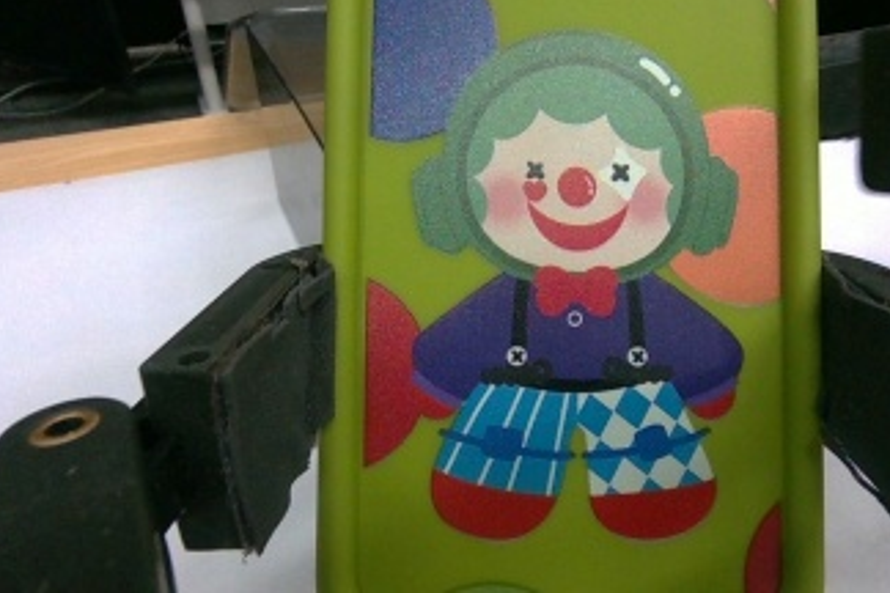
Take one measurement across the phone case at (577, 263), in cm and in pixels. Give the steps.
Actual size ≈ 6.8 cm
Opposite edges: (333, 263), (817, 263)
Size in pixels = 817 − 333 = 484 px
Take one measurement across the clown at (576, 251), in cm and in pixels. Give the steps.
Actual size ≈ 6.1 cm
Opposite edges: (576, 34), (576, 462)
Size in pixels = 462 − 34 = 428 px
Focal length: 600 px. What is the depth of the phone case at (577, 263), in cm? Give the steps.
Depth = focal length × actual size ÷ size in pixels = 600 × 6.8 ÷ 484 = 8.4 cm
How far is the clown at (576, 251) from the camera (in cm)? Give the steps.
Depth = focal length × actual size ÷ size in pixels = 600 × 6.1 ÷ 428 = 8.6 cm
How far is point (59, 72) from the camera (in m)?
1.429
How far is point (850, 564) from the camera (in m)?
0.211
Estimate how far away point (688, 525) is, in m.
0.082
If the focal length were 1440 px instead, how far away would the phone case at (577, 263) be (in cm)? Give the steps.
Depth = focal length × actual size ÷ size in pixels = 1440 × 6.8 ÷ 484 = 20.2 cm
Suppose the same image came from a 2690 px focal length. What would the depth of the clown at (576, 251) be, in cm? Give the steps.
Depth = focal length × actual size ÷ size in pixels = 2690 × 6.1 ÷ 428 = 38.3 cm
